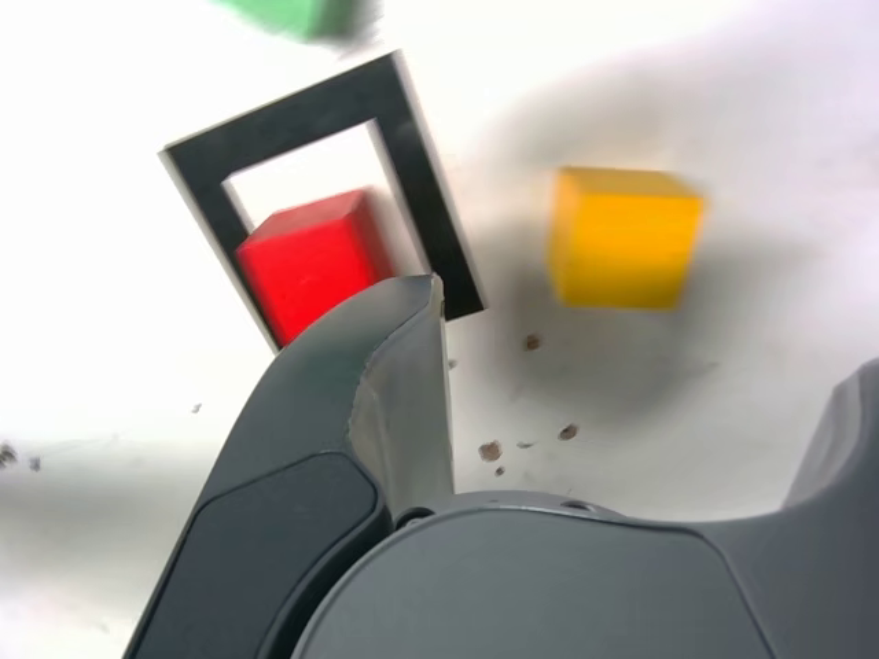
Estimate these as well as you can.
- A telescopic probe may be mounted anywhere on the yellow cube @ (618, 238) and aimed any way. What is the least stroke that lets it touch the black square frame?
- 1.2 in.
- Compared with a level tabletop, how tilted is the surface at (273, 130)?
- 0°.
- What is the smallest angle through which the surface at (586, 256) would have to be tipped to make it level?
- 4°.
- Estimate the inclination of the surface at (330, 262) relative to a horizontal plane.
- 1°.
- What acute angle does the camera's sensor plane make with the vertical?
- 62°.
